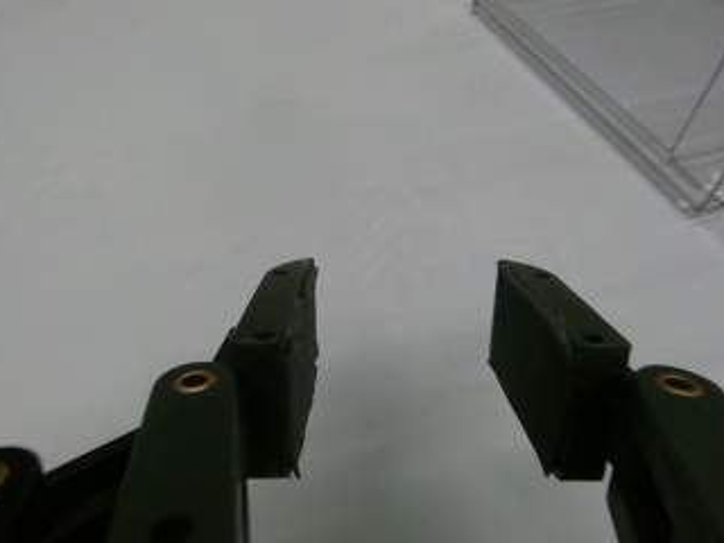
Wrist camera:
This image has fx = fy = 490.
Question: Does the camera see the point at (347,37) from a shorter distance than the point at (338,394)?
1) No
2) Yes
Answer: 1

Question: Estimate depth: the point at (514,243).
1) 0.176 meters
2) 0.121 meters
Answer: 1

Question: Relative to the point at (498,451), how far back does the point at (691,340) sit?
1) 0.021 meters
2) 0.004 meters
3) 0.002 meters
4) 0.010 meters
Answer: 1

Question: For this image, determine the depth of the point at (173,356).
1) 0.148 meters
2) 0.298 meters
3) 0.073 meters
4) 0.599 meters
Answer: 1

Question: Are the camera and the point at (664,195) separated by more than 0.5 meters?
1) No
2) Yes
Answer: 1

